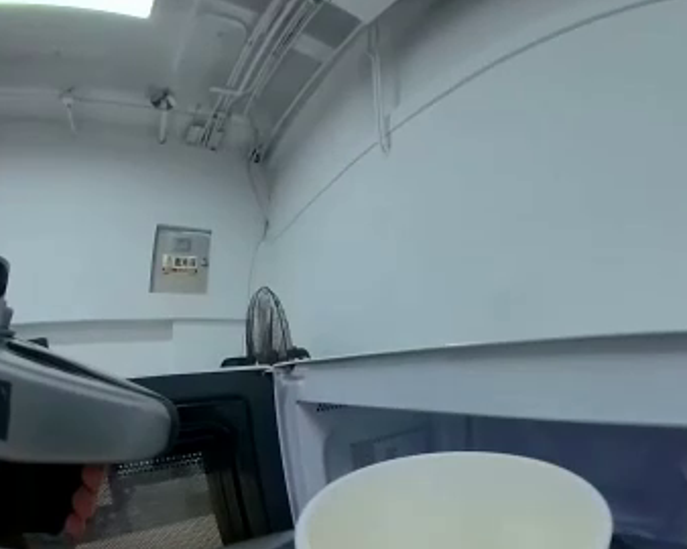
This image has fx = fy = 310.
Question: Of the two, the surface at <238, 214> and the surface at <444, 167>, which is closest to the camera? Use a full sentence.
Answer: Of the surface at <238, 214> and the surface at <444, 167>, the one in front from the camera's view is the surface at <444, 167>.

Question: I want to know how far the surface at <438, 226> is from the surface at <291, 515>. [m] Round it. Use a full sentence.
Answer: The vector from the surface at <438, 226> to the surface at <291, 515> has a length of 1.04 m.

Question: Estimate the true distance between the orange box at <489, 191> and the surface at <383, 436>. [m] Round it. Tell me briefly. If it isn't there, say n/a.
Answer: n/a

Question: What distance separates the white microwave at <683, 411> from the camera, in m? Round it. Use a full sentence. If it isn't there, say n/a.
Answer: The white microwave at <683, 411> has a depth from the camera of 0.05 m.

